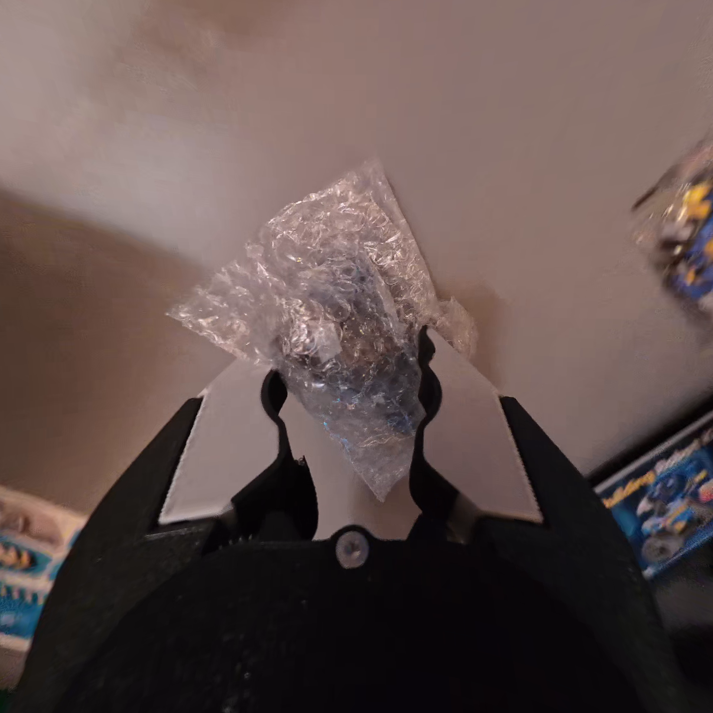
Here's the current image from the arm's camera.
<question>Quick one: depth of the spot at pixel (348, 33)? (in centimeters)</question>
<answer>The spot at pixel (348, 33) sits about 15 cm away.</answer>
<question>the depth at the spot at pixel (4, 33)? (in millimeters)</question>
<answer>I'd estimate 129 mm.</answer>
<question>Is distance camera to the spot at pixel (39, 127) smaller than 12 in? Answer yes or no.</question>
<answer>yes</answer>
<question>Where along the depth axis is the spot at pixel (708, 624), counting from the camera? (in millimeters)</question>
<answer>The depth is 313 mm.</answer>
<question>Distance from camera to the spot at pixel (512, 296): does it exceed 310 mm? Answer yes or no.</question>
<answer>no</answer>
